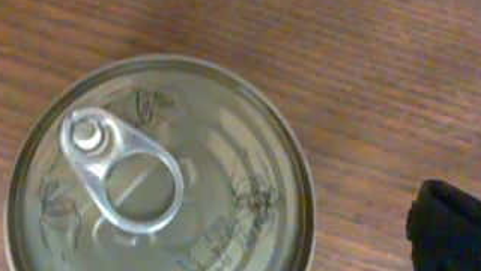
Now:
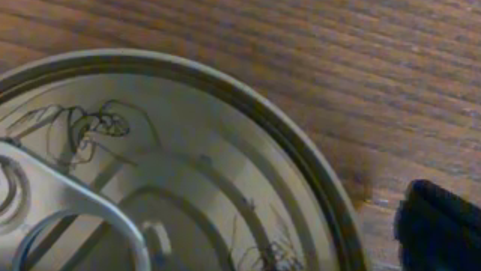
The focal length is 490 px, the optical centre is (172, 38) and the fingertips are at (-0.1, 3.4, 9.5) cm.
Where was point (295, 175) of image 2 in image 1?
[275, 140]
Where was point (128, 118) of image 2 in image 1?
[173, 97]
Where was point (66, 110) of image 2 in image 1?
[136, 91]
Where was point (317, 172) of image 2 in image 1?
[289, 140]
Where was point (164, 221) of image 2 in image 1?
[193, 160]
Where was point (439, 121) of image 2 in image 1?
[382, 115]
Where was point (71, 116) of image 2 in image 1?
[138, 95]
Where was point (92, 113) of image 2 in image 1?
[151, 94]
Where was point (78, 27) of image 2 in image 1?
[135, 41]
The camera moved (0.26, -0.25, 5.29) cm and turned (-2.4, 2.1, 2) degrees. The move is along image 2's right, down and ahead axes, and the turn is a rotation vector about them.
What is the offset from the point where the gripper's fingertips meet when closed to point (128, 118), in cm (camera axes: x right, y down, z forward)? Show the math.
Same point in image 1: (173, 97)
Lens distortion: small
With the camera's turn undone = (173, 97) rotated by (2.4, -2.1, -2) degrees = (157, 77)
Disparity in y = 77 - 118 = -41 px
Pixels from centre = 77 - 38 = 39 px
Depth = (focal length × move down - pixels from centre × move ahead) / disparity = (490 × (-0.25) - 39 × 5.29) / (-41) = (-122.5 - 206.31) / (-41) = -328.81 / (-41) = 8.0 cm
Right of the camera = (x - centre x) × depth / focal length = (128 - 172) × 8.0 / 490 = -0.7 cm
Down from the camera = (y - centre y) × depth / focal length = (118 - 38) × 8.0 / 490 = 1.3 cm
From the fingertips = (right, down, depth) - fingertips = (-0.7, 1.3, 8.0) - (-0.1, 3.4, 9.5) = (-0.6, -2.1, -1.5) cm
Between the fingers? no
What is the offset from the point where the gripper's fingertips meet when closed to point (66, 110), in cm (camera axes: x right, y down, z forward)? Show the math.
Same point in image 1: (136, 91)
Lens distortion: small
With the camera's turn undone = (136, 91) rotated by (2.4, -2.1, -2) degrees = (120, 72)
Disparity in x = 120 - 66 = 54 px
Pixels from centre = 120 - 172 = -52 px
Depth = (focal length × move right - pixels from centre × move ahead) / disparity = (490 × 0.26 - (-52) × 5.29) / 54 = (127.4 - (-275.08)) / 54 = 402.48 / 54 = 7.5 cm
Right of the camera = (x - centre x) × depth / focal length = (66 - 172) × 7.5 / 490 = -1.6 cm
Down from the camera = (y - centre y) × depth / focal length = (110 - 38) × 7.5 / 490 = 1.1 cm
From the fingertips = (right, down, depth) - fingertips = (-1.6, 1.1, 7.5) - (-0.1, 3.4, 9.5) = (-1.5, -2.3, -2.0) cm
Between the fingers? no
